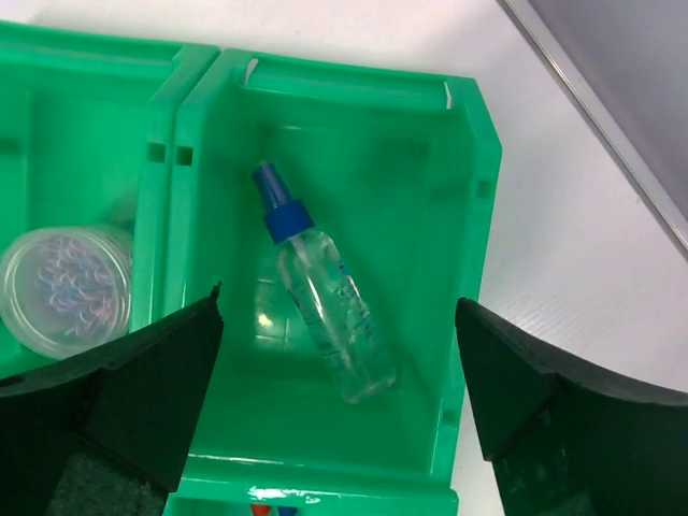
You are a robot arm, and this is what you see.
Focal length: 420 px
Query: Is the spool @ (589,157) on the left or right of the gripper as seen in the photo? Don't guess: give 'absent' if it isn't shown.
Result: absent
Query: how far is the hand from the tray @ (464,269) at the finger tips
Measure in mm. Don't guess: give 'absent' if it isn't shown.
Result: The separation between the fingertips and the tray @ (464,269) measures 52 mm.
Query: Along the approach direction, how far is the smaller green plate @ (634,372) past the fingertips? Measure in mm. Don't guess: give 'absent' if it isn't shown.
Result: absent
